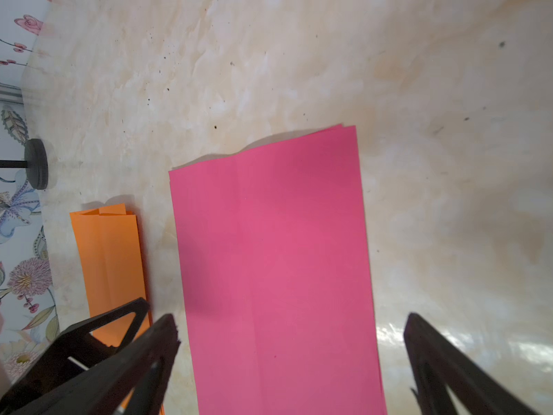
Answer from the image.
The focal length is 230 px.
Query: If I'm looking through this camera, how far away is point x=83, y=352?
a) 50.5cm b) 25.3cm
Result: b)
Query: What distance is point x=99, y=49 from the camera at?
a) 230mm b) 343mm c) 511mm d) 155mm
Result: b)
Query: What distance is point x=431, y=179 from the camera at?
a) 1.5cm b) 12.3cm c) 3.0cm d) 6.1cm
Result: b)
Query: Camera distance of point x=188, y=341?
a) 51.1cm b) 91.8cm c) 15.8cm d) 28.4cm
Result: d)
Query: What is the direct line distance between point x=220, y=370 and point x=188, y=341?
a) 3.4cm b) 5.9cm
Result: b)
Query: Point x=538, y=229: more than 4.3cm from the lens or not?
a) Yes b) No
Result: a)
